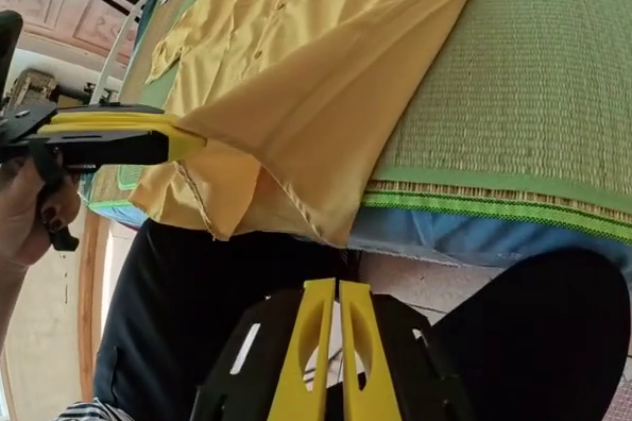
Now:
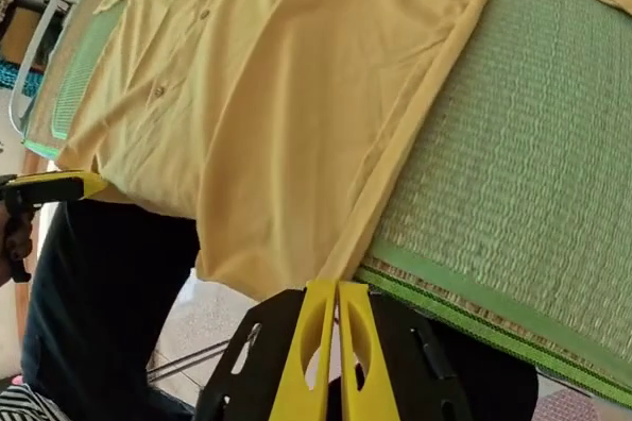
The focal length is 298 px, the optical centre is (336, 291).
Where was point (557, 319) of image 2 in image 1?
[614, 190]
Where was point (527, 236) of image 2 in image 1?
[562, 132]
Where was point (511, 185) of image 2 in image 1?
[536, 102]
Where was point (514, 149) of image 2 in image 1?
[528, 78]
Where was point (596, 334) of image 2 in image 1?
out of view
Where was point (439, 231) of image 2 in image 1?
[492, 149]
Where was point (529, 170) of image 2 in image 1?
[545, 88]
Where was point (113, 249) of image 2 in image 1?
[193, 261]
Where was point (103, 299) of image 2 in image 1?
[184, 304]
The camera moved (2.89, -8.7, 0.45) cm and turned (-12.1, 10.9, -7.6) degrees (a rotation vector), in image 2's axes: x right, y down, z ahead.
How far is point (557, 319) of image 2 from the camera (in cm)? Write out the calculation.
Match in image 1: (614, 190)
Lens distortion: too large to triangulate
Depth ≈ 14.5 cm
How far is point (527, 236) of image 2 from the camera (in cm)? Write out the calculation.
Match in image 1: (562, 132)
Lens distortion: too large to triangulate
Depth ≈ 14.6 cm
